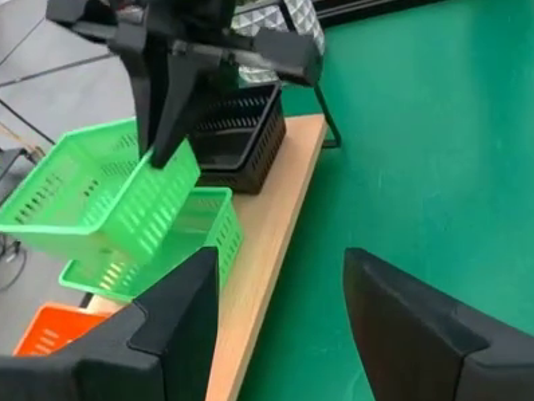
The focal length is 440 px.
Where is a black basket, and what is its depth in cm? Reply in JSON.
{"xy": [219, 134], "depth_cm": 51.0}
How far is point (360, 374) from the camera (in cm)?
32.7
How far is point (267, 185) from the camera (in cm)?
43.5
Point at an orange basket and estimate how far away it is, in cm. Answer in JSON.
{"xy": [61, 322], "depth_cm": 37.8}
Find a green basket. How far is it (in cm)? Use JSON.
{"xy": [82, 207], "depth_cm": 40.1}
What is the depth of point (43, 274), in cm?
201.9
